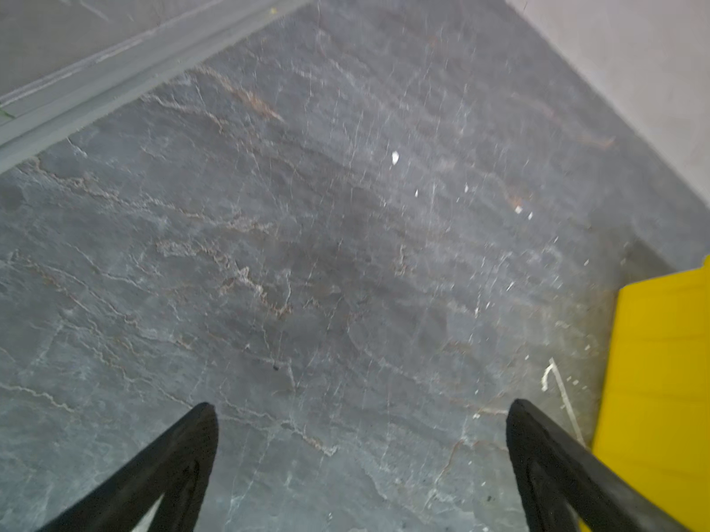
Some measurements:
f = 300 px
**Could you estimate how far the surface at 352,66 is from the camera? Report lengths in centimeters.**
It's roughly 24.6 cm from the lens.

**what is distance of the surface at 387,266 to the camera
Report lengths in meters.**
Somewhere near 0.207 m.

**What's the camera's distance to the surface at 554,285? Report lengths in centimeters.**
24.6 cm, roughly.

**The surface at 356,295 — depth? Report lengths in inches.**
About 7.7 in.

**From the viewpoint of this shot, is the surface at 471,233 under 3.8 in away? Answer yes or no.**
no

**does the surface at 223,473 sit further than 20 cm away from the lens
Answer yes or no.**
no

